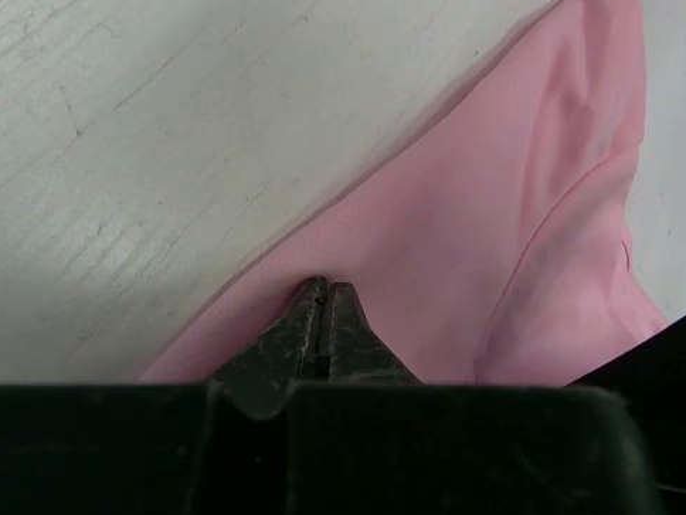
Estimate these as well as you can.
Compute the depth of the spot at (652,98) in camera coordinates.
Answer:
13.3 inches
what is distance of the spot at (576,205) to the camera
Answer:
9.4 inches
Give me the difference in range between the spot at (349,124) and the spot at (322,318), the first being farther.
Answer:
1.5 inches
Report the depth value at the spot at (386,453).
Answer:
1.3 inches
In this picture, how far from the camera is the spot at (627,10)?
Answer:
10.3 inches
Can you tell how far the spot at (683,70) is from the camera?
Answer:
15.0 inches
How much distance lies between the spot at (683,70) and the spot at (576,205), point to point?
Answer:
9.0 inches
